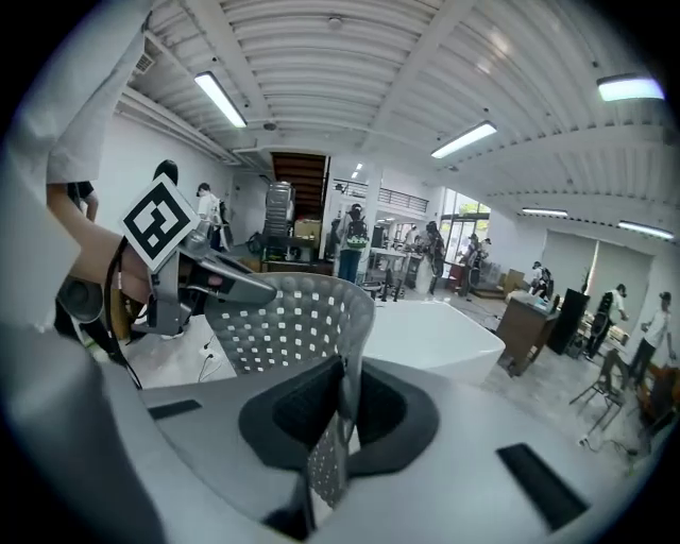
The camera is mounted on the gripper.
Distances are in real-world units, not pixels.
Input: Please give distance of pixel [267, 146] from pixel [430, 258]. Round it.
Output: Straight line: 4.2 m.
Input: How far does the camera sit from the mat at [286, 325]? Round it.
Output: About 0.2 m.
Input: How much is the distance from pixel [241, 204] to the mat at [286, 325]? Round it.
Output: About 5.6 m apart.
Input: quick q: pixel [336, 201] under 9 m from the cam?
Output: Yes
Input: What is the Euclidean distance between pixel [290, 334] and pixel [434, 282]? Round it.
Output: ~3.9 m
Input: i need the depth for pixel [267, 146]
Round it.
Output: Somewhere near 2.5 m.
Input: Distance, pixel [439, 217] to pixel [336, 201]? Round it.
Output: Around 4.4 m, point to point.
